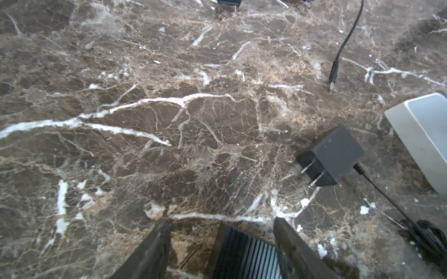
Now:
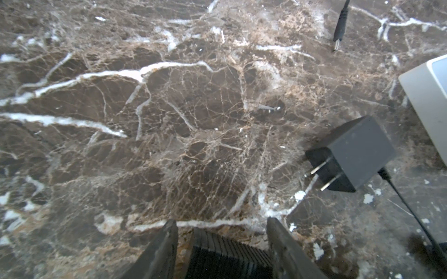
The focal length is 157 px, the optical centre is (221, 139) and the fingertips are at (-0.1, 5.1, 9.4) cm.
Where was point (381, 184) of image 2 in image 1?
[375, 198]
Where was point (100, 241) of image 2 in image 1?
[147, 224]
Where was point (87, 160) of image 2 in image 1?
[142, 161]
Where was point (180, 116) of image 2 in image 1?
[210, 132]
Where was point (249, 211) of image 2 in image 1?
[264, 211]
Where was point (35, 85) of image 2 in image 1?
[110, 105]
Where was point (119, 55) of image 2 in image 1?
[168, 87]
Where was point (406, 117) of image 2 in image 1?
[393, 144]
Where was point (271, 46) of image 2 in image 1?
[280, 85]
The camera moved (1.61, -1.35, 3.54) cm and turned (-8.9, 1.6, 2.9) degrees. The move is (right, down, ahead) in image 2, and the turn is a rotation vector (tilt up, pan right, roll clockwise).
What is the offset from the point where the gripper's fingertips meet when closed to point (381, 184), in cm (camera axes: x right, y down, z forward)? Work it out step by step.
Same point in image 1: (375, 198)
Lens distortion: small
With the camera's turn undone = (375, 198) rotated by (8.9, -1.6, -2.9) degrees = (363, 163)
Parallax in y = 163 − 184 = -21 px
Pixels from centre = 163 − 139 = 24 px
Depth = (focal length × move down − pixels from centre × move ahead) ÷ parallax = (157 × (-1.35) − 24 × 3.54) ÷ (-21) = (-211.95 − 84.96) ÷ (-21) = -296.91 ÷ (-21) = 14.1 cm
Right of the camera ≈ 14.5 cm
Down from the camera ≈ 3.8 cm
From the fingertips = (right, down, depth) − fingertips = (14.5, 3.8, 14.1) − (-0.1, 5.1, 9.4) = (14.6, -1.3, 4.7) cm
Between the fingers? no
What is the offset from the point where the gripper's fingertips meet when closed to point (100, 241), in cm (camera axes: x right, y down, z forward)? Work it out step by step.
Same point in image 1: (147, 224)
Lens distortion: small
With the camera's turn undone = (147, 224) rotated by (8.9, -1.6, -2.9) degrees = (151, 199)
Parallax in x = 151 − 100 = 51 px
Pixels from centre = 151 − 221 = -70 px
Depth = (focal length × move right − pixels from centre × move ahead) ÷ parallax = (157 × 1.61 − (-70) × 3.54) ÷ 51 = (252.77 − (-247.8)) ÷ 51 = 500.57 ÷ 51 = 9.8 cm
Right of the camera ≈ -7.6 cm
Down from the camera ≈ 6.0 cm
From the fingertips = (right, down, depth) − fingertips = (-7.6, 6.0, 9.8) − (-0.1, 5.1, 9.4) = (-7.5, 0.9, 0.4) cm
Between the fingers? no
